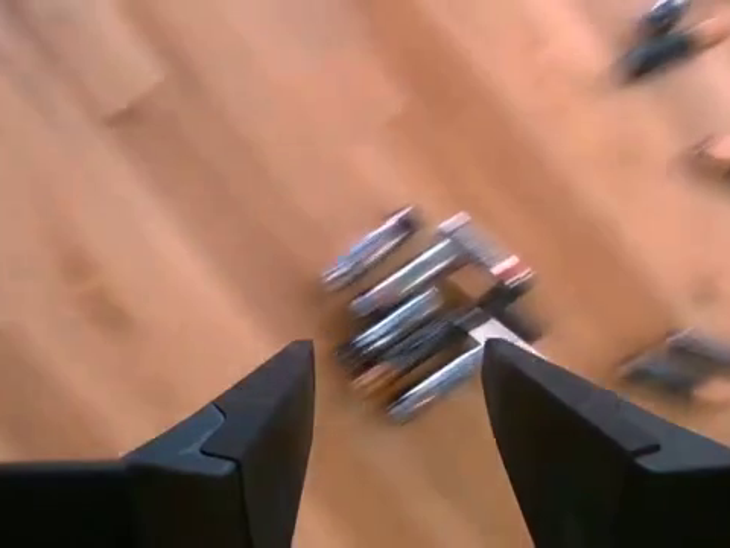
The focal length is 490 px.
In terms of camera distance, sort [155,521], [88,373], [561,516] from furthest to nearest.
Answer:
[88,373] > [561,516] > [155,521]

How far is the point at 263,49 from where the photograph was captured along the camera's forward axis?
9.77 inches

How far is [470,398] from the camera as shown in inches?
9.66

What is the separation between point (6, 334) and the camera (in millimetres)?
238

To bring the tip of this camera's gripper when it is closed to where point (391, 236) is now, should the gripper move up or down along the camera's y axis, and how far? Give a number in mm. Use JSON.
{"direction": "up", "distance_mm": 37}

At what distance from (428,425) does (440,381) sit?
2.6 centimetres

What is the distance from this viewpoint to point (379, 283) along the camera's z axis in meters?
0.237

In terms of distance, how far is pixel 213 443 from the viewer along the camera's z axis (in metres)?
0.061

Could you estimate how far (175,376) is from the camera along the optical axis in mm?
240

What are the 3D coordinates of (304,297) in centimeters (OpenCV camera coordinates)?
(-3.0, 1.2, 24.4)

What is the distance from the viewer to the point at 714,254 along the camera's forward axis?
25.3cm

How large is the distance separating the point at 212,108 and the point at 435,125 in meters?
0.113

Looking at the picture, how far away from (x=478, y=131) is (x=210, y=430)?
0.222 metres

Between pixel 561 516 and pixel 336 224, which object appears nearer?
pixel 561 516

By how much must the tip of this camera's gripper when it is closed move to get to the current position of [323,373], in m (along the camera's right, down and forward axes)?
(-0.030, 0.030, 0.134)

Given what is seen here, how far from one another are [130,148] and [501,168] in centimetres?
18.6

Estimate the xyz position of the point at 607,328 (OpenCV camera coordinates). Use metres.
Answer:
(0.122, 0.027, 0.249)

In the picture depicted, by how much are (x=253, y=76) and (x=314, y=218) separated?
78mm

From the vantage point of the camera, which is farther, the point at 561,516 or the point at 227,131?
the point at 227,131

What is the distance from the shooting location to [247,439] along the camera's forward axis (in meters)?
0.062

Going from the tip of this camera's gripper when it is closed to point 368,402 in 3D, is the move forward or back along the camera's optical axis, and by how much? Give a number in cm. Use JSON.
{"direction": "forward", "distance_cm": 13.5}

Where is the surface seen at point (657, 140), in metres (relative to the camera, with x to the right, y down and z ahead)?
(0.150, -0.068, 0.254)

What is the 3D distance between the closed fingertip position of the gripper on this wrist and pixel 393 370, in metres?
0.131

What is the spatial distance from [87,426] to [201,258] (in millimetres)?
99

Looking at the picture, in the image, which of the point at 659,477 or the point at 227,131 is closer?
the point at 659,477

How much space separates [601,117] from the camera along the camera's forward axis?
0.253m

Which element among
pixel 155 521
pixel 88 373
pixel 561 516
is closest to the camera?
pixel 155 521
